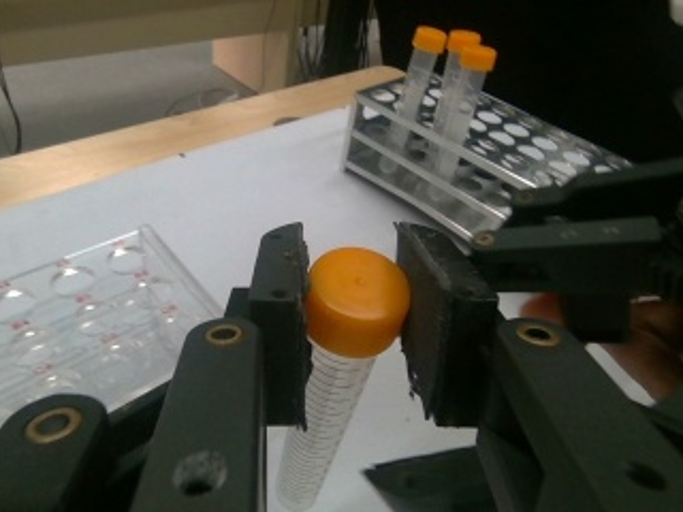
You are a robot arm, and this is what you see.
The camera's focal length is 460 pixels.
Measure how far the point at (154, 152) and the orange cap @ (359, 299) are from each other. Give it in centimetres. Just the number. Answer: 39.1
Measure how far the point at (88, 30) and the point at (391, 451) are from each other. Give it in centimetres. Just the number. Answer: 149.8
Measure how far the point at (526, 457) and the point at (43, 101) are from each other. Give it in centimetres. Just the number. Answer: 218.8
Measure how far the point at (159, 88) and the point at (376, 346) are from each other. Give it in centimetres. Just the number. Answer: 219.5
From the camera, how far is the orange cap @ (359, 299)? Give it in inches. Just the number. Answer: 3.7
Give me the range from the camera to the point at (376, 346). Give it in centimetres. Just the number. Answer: 9.6
